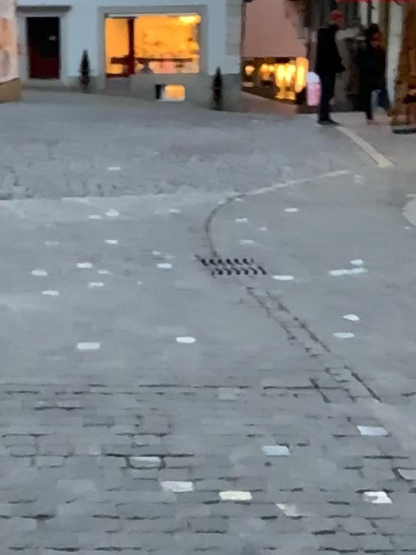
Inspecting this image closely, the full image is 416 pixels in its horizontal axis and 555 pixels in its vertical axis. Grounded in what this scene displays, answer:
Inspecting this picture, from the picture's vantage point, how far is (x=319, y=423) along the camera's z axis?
4173 mm

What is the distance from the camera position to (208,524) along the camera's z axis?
3.25 metres

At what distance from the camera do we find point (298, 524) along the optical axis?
3.28 m

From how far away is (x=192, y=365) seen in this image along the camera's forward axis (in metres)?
4.81
